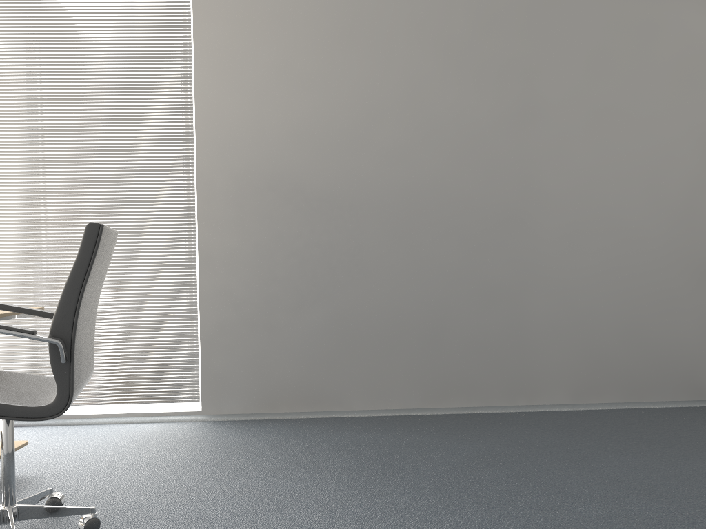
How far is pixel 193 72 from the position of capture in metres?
3.65

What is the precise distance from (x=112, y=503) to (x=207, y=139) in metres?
2.02

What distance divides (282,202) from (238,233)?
0.31 meters

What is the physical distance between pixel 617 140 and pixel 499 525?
2.47 meters

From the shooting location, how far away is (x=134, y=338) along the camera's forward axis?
11.8 feet

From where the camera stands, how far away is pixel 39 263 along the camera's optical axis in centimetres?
356

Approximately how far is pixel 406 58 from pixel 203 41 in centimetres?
118

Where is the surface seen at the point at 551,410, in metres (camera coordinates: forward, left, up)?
(3.58, -1.16, -0.85)

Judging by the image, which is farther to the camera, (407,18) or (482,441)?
(407,18)

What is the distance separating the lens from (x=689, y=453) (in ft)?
9.12

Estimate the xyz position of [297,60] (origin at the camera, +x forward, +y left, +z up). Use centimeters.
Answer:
(354, 32, 118)

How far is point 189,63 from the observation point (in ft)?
11.7

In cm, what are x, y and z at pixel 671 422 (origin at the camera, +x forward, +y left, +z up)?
(329, -172, -85)

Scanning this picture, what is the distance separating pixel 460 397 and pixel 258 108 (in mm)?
2059

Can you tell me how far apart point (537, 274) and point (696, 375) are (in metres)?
1.14

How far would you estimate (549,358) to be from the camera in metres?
3.61

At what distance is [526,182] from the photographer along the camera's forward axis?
3.59m

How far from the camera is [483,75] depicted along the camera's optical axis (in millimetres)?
3577

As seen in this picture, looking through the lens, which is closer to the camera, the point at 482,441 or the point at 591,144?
the point at 482,441

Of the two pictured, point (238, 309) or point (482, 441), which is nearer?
point (482, 441)

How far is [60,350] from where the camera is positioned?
181cm
